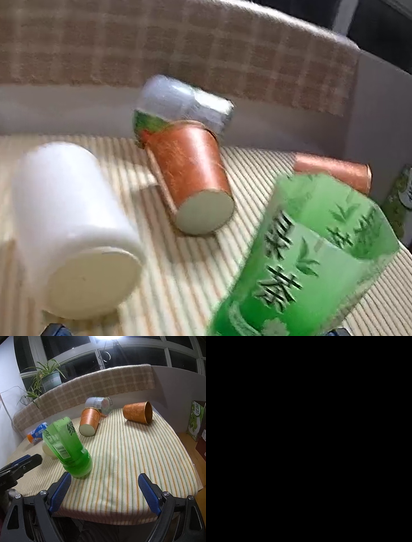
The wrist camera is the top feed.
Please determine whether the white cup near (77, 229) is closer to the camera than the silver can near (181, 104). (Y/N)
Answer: Y.
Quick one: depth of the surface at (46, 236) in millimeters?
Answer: Approx. 162 millimeters.
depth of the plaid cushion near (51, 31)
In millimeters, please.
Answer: Approx. 349 millimeters.
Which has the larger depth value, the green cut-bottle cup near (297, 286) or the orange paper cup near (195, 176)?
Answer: The orange paper cup.
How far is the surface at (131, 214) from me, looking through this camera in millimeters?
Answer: Approx. 297 millimeters.
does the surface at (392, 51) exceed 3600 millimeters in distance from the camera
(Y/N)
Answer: N.
